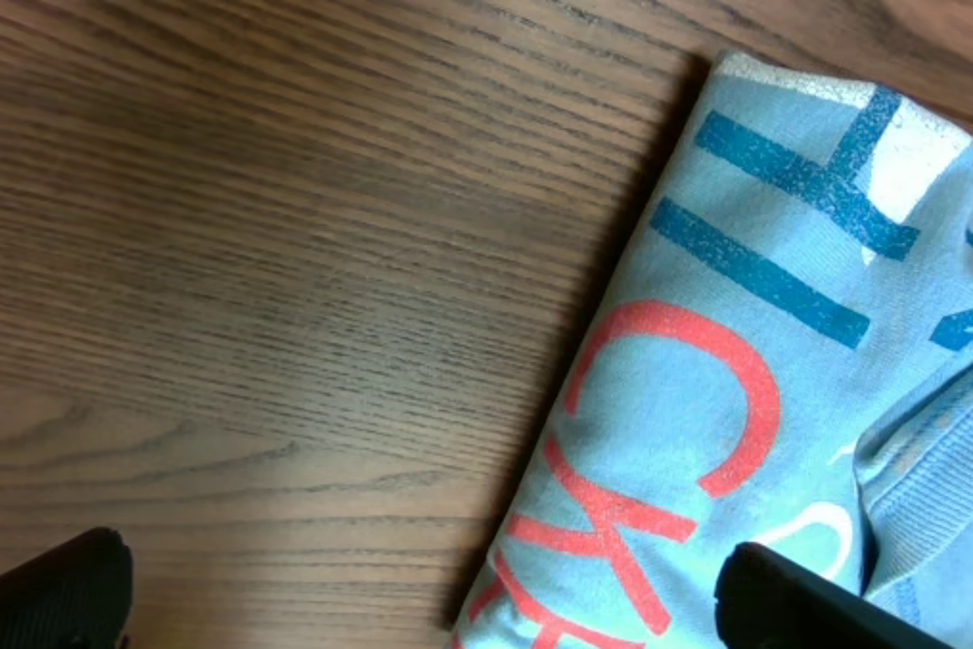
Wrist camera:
Checking alignment with the fabric at pixel column 820, row 307: does the arm go left or right?
Right, judging by the image.
Along the gripper's pointing direction, how far is the fingertip plane from the fabric at pixel column 820, row 307? Roughly is fine.
The fabric at pixel column 820, row 307 is 6 centimetres ahead.
